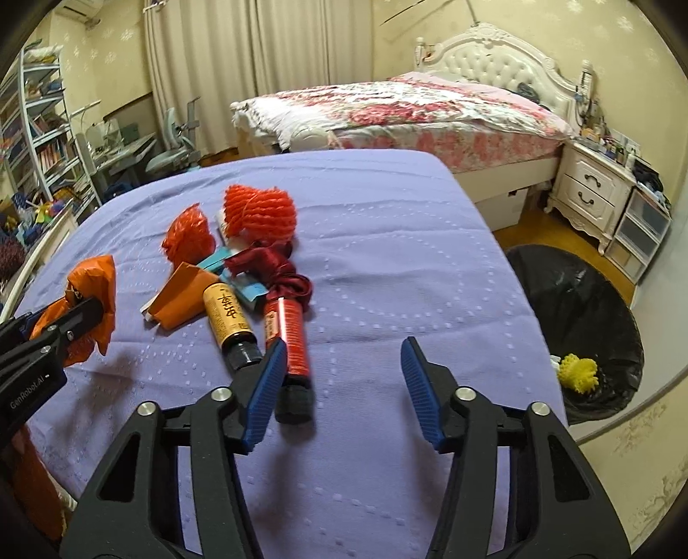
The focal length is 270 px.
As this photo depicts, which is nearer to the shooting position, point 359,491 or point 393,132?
point 359,491

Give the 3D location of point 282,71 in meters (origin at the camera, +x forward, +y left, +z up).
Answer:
(2.106, 0.659, 2.163)

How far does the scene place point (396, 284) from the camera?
0.18 m

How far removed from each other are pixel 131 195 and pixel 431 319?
1.978 ft

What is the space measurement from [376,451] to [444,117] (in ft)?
2.98

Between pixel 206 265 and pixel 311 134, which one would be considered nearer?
pixel 206 265

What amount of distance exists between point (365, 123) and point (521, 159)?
0.88 m

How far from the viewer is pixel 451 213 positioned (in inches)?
9.69

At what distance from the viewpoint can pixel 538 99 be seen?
121.6cm

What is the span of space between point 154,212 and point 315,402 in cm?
37.3

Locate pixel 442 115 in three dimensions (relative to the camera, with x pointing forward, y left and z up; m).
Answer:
(0.712, -0.321, 0.534)

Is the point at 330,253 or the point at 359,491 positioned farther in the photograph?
the point at 330,253

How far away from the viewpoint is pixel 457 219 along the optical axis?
239 mm

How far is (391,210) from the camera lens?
0.26 meters

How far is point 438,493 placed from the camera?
8.8cm

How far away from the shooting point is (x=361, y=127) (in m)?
0.61

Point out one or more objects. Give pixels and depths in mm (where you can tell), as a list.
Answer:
- yellow bottle (228, 318): 147 mm
- orange carton (181, 297): 167 mm
- black bag (581, 301)
- red bottle (288, 340)
- dark red ribbon (275, 271): 173 mm

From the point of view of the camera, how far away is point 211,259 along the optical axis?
20.6 cm
